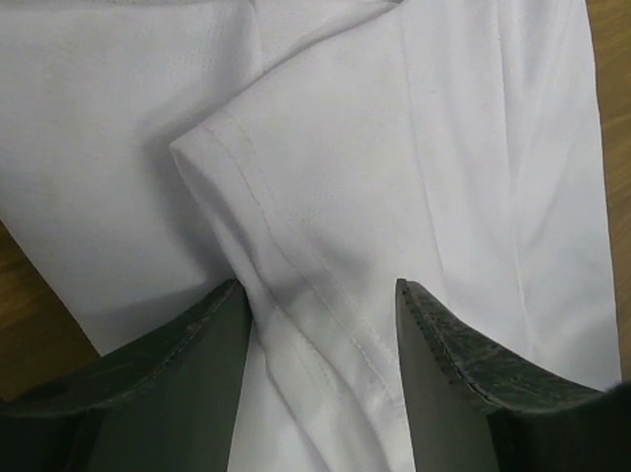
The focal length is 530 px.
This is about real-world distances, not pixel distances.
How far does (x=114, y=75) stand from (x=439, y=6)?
0.111 meters

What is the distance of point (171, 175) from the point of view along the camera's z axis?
0.139m

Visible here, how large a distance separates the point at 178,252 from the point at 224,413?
0.047 m

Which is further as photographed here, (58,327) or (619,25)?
(619,25)

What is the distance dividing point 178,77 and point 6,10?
0.038m

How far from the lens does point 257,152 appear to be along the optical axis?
0.147 metres

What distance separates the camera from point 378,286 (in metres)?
0.179

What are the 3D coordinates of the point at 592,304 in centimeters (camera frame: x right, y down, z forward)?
(15.5, 3.9, 28.8)

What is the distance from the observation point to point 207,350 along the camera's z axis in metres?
0.105

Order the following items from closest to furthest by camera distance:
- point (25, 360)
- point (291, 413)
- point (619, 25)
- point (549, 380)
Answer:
point (549, 380) < point (25, 360) < point (291, 413) < point (619, 25)

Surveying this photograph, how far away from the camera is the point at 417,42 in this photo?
0.574 ft

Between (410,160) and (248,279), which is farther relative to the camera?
(410,160)

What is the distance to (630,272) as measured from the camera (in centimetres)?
33.0

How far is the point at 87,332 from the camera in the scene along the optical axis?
13.5 centimetres

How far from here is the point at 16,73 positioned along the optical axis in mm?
116

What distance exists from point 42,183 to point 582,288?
262 millimetres

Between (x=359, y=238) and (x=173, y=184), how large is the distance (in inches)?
2.42

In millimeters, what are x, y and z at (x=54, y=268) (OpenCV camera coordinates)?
(-61, 8, 128)

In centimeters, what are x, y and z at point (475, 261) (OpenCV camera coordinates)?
(6.7, 1.1, 21.6)

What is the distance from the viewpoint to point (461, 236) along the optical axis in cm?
20.8

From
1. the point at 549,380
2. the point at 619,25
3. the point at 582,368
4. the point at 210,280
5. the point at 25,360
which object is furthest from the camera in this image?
the point at 582,368

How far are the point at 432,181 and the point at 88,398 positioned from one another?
5.73 inches
